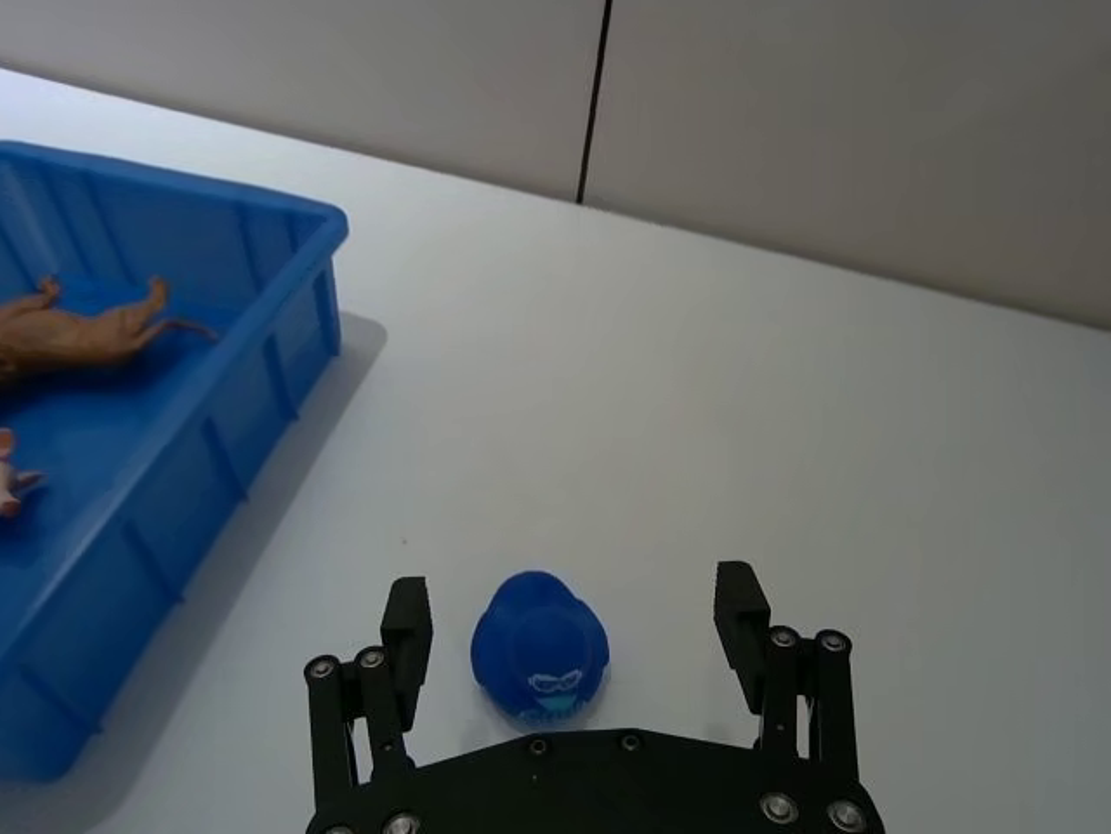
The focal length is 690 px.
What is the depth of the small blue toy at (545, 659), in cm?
23.3
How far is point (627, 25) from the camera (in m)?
0.39
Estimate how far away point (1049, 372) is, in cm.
38.6
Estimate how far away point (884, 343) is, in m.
0.39
